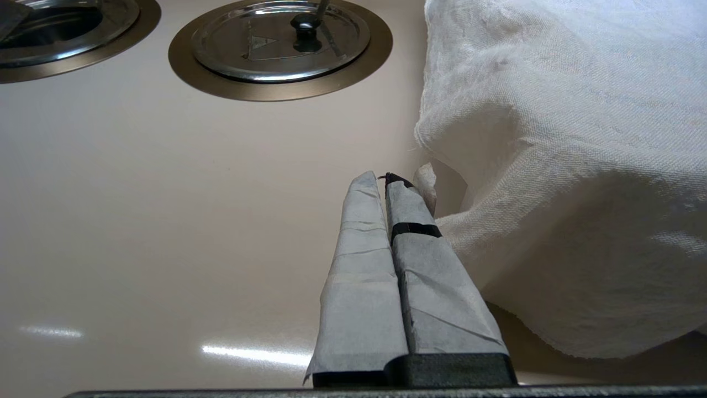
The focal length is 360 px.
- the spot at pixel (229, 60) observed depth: 0.335 metres.
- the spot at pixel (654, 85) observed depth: 0.127 metres.
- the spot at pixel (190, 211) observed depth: 0.232 metres.
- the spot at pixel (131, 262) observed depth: 0.208 metres.
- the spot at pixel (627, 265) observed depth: 0.124 metres.
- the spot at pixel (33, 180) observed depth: 0.249 metres.
